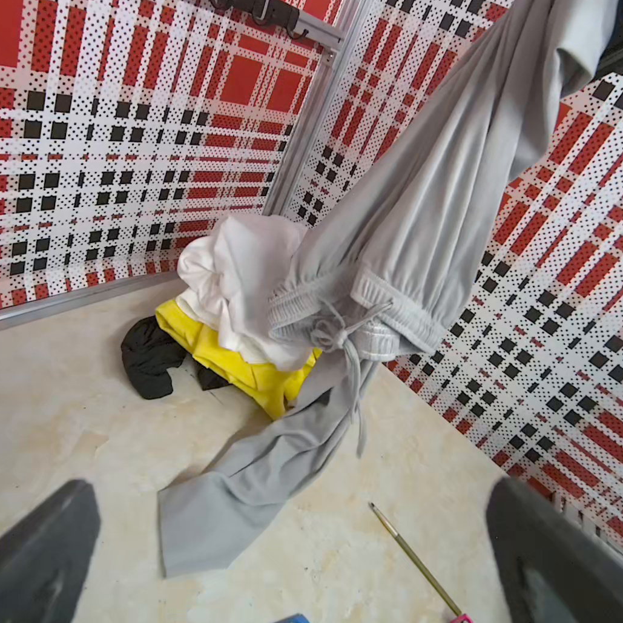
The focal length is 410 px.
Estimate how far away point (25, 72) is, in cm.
44.1
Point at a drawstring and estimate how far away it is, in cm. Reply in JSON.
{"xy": [329, 328], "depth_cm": 42.2}
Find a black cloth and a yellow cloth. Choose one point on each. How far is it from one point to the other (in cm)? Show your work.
Black cloth: at (152, 351), depth ≈ 55.2 cm
Yellow cloth: at (273, 386), depth ≈ 56.9 cm
Offset across the image ≈ 17.1 cm
Depth offset = 56.9 - 55.2 = 1.7 cm
Distance = sqrt(offset across the image^2 + depth offset^2) = sqrt(17.1^2 + 1.7^2) = 17.2 cm
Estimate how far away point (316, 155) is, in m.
0.862
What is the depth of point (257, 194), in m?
0.881
